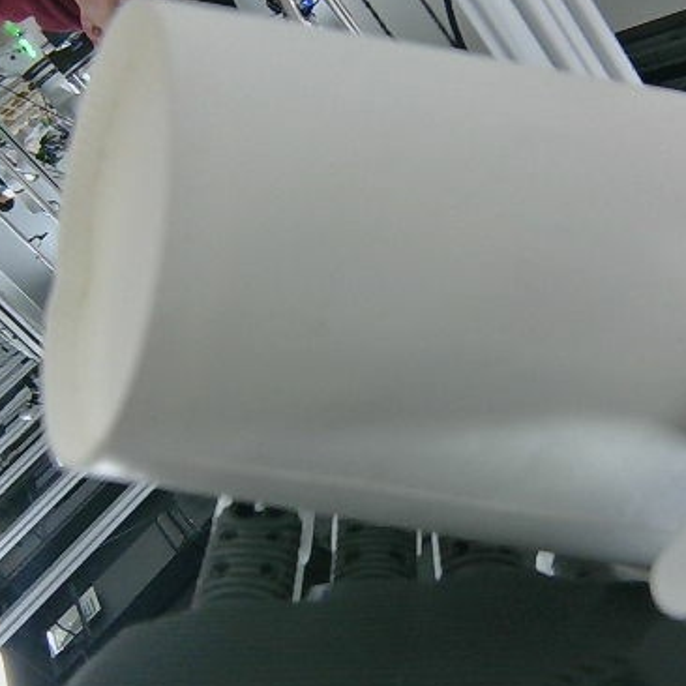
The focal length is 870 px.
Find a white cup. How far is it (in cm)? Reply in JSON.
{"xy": [383, 282], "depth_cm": 10.9}
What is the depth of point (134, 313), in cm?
11.3
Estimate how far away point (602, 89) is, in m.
0.12
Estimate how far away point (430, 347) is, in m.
0.11
